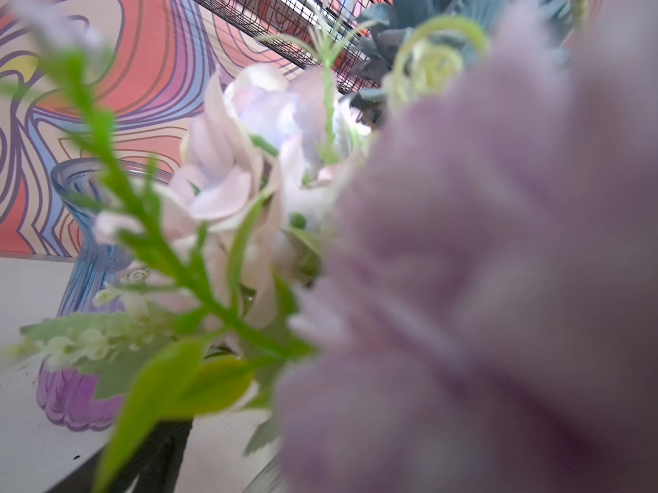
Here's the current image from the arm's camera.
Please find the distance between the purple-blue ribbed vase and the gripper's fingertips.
21.9 centimeters
